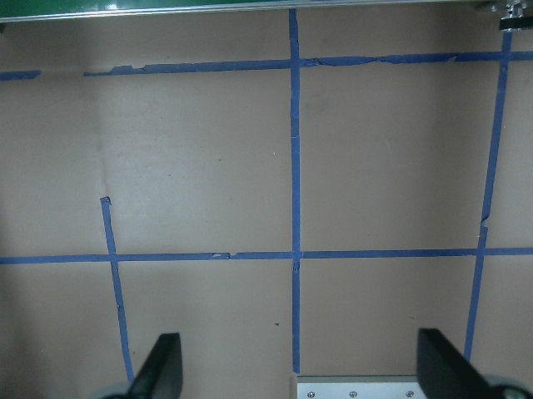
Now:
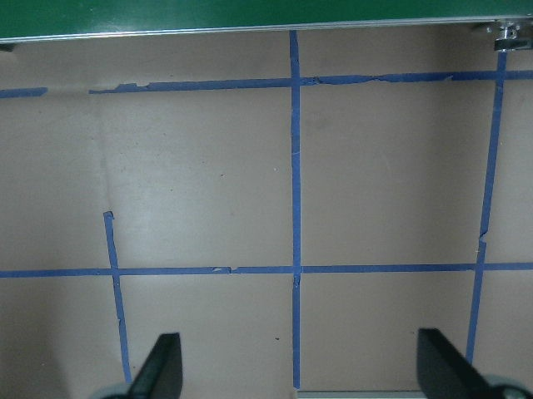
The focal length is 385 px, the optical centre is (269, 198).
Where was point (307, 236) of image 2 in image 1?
[307, 221]
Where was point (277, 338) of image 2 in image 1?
[277, 324]
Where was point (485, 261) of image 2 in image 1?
[487, 246]
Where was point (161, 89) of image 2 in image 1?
[157, 71]
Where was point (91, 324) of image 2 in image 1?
[90, 310]
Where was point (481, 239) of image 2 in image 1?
[483, 224]
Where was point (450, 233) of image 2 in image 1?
[451, 218]
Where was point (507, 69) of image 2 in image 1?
[512, 49]
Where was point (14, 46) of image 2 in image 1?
[5, 26]
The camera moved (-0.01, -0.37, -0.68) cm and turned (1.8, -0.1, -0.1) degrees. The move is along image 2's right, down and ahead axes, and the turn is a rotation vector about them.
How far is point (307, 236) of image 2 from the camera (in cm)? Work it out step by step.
Match in image 1: (307, 221)
Lens distortion: small
Without the rotation = (307, 221) rotated by (-1.8, 0.1, 0.1) degrees = (308, 233)
Disparity in y = 233 - 236 = -3 px, too small to triangulate
Estimated depth ≈ 50.3 cm
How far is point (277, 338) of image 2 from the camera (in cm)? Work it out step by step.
Match in image 1: (277, 324)
Lens distortion: small
Without the rotation = (277, 324) rotated by (-1.8, 0.1, 0.1) degrees = (278, 338)
Disparity in x = 278 - 277 = 1 px, too small to triangulate
Estimated depth ≈ 54.1 cm
